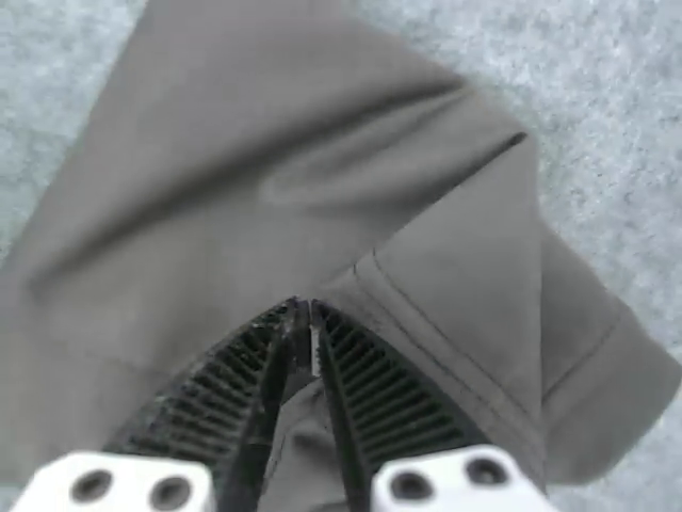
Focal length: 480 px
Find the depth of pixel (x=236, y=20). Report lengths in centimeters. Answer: Somewhere near 12.6 centimeters.
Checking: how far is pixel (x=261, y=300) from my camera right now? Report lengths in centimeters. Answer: It's roughly 14.7 centimeters from the lens.
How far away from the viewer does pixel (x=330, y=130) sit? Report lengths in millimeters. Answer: That's 135 millimeters.
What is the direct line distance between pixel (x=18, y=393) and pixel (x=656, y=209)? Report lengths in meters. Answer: Roughly 0.205 meters.
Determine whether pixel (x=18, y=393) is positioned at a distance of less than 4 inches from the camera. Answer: No
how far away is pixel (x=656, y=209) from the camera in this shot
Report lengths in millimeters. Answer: 146 millimeters or so.
